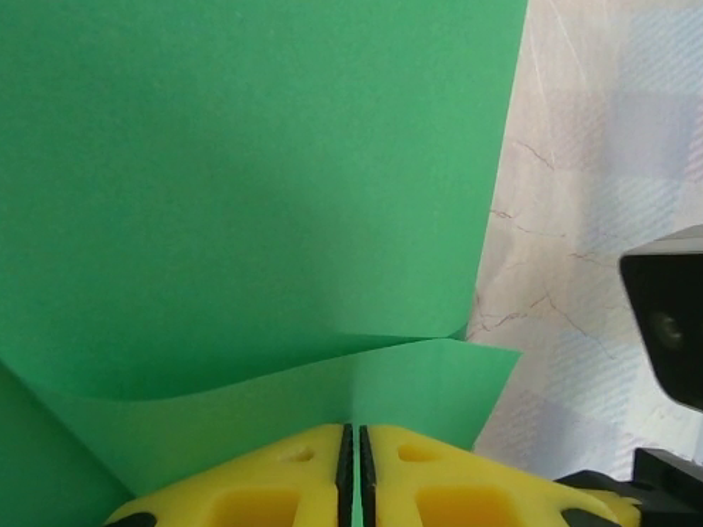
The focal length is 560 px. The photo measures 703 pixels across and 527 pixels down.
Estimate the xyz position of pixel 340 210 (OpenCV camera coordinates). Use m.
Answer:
(-0.002, -0.008, 0.085)

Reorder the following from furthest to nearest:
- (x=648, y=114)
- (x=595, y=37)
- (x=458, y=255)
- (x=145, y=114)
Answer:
1. (x=648, y=114)
2. (x=595, y=37)
3. (x=458, y=255)
4. (x=145, y=114)

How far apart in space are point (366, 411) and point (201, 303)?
0.042 metres

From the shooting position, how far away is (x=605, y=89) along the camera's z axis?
0.519 feet

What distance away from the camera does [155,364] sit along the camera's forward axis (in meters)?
0.068

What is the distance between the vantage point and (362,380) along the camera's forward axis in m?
0.097

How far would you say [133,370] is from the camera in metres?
0.066

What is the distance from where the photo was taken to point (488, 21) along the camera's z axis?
4.16 inches

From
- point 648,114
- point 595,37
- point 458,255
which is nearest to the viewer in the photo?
point 458,255

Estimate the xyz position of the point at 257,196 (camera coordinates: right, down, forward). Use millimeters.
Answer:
(-12, -9, 73)

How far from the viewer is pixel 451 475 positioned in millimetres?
71

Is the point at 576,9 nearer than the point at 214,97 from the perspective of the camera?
No

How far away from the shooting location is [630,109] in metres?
0.178

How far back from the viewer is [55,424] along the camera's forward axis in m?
0.060

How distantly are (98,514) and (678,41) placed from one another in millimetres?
230

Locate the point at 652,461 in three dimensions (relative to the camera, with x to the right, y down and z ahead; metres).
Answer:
(0.084, 0.055, 0.156)

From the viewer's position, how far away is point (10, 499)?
0.191ft

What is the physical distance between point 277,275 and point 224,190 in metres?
0.015

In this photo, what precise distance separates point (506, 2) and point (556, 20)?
0.024 metres

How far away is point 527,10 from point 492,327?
0.238 ft

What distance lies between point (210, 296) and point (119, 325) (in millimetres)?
12

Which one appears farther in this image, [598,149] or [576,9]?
[598,149]

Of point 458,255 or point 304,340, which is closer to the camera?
point 304,340
